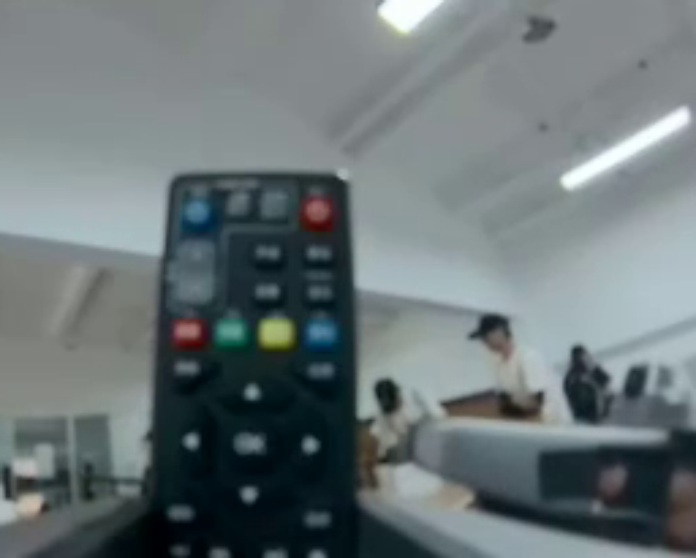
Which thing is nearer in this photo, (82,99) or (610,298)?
(82,99)

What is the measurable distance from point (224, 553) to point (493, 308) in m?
4.575

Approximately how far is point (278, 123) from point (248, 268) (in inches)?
124.04

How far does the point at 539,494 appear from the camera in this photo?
133 millimetres

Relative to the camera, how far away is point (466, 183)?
14.969 ft

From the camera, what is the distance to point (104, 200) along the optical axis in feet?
5.638

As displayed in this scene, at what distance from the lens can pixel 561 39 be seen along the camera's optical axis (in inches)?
118.25

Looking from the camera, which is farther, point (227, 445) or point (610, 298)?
point (610, 298)

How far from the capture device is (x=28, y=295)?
4716 millimetres

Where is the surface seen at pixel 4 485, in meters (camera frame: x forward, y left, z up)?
(4.180, 4.826, -3.051)

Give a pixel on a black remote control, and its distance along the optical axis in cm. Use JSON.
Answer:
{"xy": [254, 496], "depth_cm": 8.9}

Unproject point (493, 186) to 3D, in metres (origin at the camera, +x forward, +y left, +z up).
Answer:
(4.417, -1.570, 0.981)

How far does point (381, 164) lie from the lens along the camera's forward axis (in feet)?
12.828

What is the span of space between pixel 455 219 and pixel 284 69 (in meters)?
2.536

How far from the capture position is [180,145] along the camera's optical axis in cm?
221.4

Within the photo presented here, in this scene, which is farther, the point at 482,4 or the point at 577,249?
the point at 577,249

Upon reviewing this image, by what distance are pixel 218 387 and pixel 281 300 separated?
26 mm

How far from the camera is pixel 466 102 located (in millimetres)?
3490
